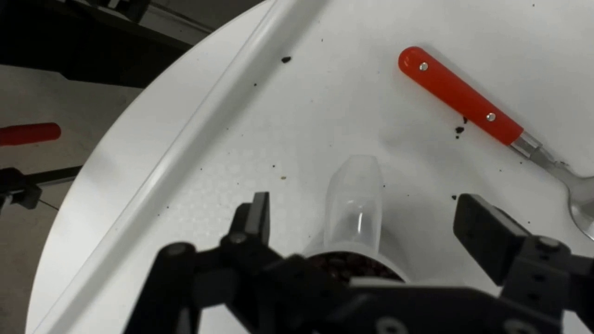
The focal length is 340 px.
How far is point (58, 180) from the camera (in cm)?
34.4
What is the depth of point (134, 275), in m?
0.304
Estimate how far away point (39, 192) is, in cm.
31.0
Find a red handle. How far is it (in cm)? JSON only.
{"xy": [419, 65], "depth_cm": 21.0}
